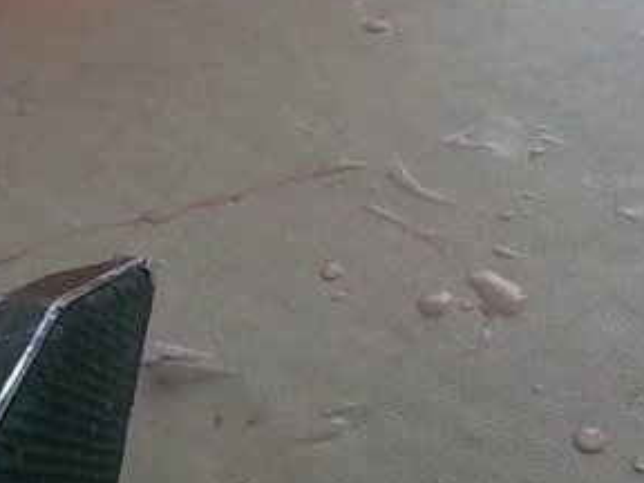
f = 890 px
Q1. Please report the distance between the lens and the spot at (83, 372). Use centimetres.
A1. Depth: 8.2 cm.

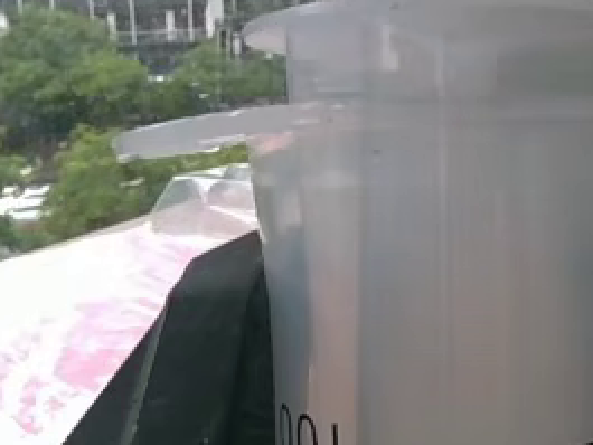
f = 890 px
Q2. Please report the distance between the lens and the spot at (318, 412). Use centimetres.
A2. Depth: 7.6 cm.

